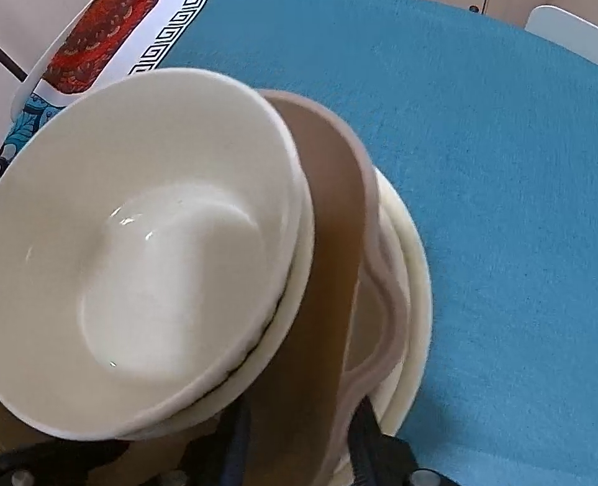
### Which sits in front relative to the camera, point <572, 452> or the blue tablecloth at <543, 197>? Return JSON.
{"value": "point <572, 452>"}

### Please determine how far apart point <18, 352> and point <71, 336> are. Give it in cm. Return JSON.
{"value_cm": 2.3}

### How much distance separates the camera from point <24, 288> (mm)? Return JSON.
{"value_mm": 104}

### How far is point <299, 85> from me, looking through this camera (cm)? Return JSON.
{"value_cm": 21.8}

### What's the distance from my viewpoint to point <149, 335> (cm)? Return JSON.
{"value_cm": 11.3}

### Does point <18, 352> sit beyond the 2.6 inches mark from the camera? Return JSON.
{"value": true}

